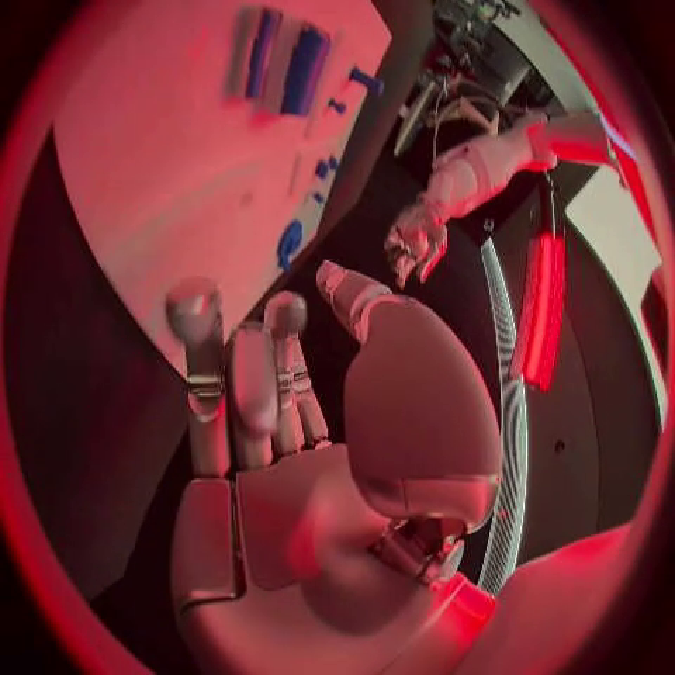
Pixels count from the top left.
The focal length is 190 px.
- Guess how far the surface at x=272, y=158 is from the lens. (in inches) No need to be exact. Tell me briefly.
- It's 6 inches away.
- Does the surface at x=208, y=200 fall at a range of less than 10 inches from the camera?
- yes
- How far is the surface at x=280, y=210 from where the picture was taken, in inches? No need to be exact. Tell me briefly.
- I'd estimate 9 inches.
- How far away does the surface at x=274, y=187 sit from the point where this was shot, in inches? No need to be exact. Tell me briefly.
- Approximately 7 inches.
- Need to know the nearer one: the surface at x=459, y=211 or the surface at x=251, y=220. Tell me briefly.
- The surface at x=251, y=220 is nearer the lens.
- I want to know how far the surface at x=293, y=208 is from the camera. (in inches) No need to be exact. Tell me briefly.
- 11 inches.
